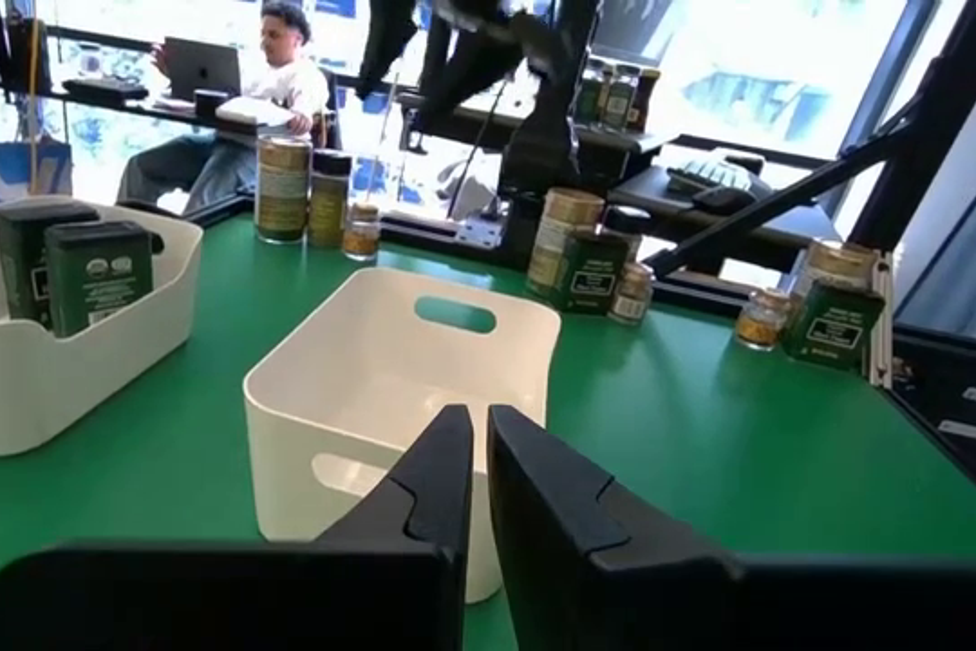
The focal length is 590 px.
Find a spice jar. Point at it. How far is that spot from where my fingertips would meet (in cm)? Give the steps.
Where the fingertips would meet: at (462, 434), depth ≈ 11.0 cm
Spice jar: at (761, 319), depth ≈ 59.3 cm
Forward = object depth - fingertip depth = 59.3 - 11.0 = 48.3 cm
Right of the fingertips ≈ 35.1 cm
Down from the fingertips ≈ -3.2 cm
Distance = √(forward² + right² + down²) = √(48.3² + 35.1² + (-3.2)²) = 59.8 cm
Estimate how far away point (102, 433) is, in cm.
33.6
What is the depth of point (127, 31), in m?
2.892
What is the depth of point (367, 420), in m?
0.385
